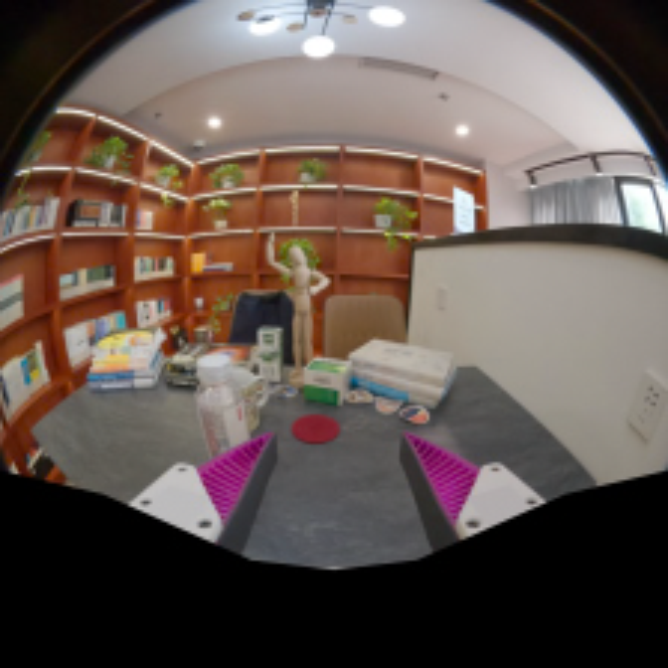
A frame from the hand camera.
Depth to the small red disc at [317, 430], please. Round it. 45 cm
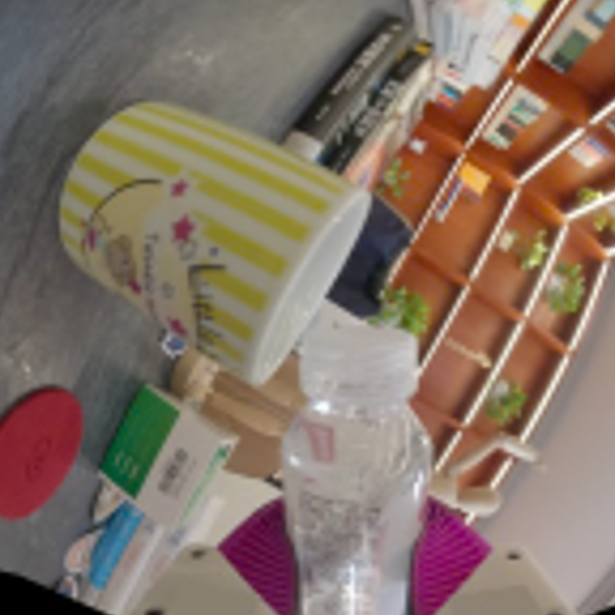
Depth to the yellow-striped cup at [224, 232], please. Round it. 9 cm
